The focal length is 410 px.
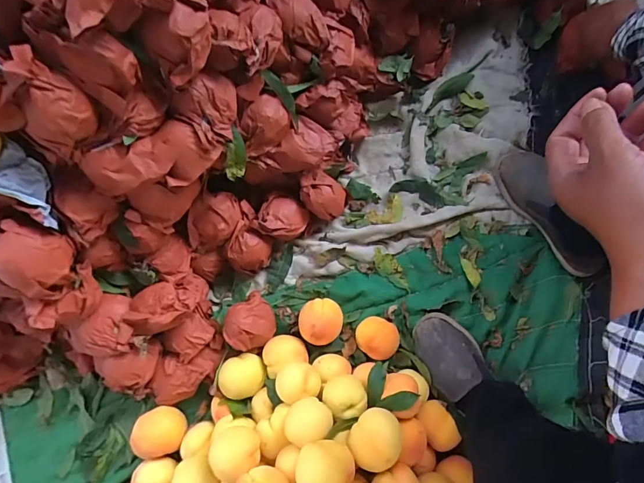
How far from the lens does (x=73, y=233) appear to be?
0.595 meters

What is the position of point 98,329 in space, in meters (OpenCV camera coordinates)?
(-0.322, 0.131, 0.646)

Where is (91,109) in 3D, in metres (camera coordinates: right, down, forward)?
(-0.252, -0.147, 0.498)

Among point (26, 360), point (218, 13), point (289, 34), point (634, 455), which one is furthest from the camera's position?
point (26, 360)

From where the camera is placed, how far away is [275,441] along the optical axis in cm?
60.1

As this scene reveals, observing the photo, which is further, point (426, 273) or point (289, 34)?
point (426, 273)

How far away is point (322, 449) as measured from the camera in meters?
0.524

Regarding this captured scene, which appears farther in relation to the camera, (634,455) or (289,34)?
(289,34)

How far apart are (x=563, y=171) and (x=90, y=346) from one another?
668 mm

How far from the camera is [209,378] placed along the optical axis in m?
0.714

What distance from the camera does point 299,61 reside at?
2.041ft

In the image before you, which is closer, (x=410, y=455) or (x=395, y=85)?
(x=410, y=455)

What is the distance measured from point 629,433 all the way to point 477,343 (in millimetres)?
488

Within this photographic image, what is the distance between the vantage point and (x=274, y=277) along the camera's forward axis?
751 millimetres

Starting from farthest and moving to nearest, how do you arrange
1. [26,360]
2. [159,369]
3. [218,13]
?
1. [26,360]
2. [159,369]
3. [218,13]

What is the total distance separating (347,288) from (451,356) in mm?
210

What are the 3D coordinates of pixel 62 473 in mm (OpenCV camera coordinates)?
(-442, 403, 763)

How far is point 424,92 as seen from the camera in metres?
0.756

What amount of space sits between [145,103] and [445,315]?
0.529m

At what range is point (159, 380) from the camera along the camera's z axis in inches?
27.67

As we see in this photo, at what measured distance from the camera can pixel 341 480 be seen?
0.508 meters

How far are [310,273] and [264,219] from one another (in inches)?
4.92

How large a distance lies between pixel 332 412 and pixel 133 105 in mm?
476
